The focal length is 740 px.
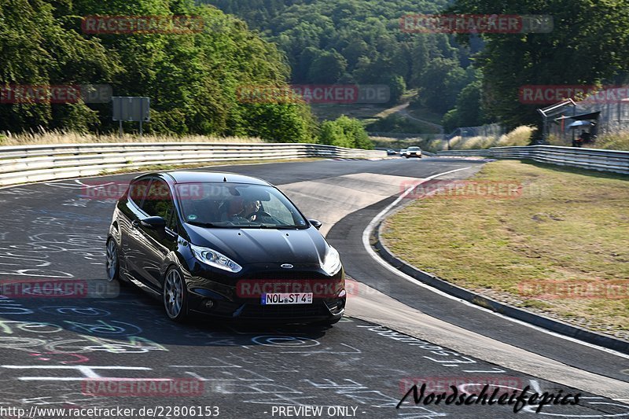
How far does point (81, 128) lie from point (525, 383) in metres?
38.4

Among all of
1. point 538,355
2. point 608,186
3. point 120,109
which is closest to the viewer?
point 538,355

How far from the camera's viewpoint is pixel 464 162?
4156 cm

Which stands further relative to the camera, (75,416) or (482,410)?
(482,410)

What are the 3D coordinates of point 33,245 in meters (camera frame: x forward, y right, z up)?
(12.34, -4.72, -0.61)

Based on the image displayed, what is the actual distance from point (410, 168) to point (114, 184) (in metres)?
15.2

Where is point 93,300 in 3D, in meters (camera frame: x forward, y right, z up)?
(8.83, -2.65, -1.10)

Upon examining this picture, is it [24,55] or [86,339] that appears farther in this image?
[24,55]

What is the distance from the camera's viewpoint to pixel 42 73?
3972cm

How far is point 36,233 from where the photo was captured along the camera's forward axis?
13586 millimetres

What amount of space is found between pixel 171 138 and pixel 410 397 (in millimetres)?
33623

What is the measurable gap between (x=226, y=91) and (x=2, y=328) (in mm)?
54708

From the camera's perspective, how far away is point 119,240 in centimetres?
989

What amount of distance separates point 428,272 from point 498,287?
4.75ft

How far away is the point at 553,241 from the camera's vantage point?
1698 centimetres

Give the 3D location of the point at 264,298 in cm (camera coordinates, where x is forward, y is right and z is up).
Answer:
(768, -52, -93)

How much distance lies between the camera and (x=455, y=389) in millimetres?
6371

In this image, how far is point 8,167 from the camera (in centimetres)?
2080

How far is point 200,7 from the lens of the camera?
7212 cm

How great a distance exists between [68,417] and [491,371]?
4.01 metres

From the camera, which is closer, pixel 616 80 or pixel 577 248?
pixel 577 248

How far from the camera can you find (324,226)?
18.6 metres

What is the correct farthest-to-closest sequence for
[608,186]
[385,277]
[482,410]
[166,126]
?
[166,126] → [608,186] → [385,277] → [482,410]
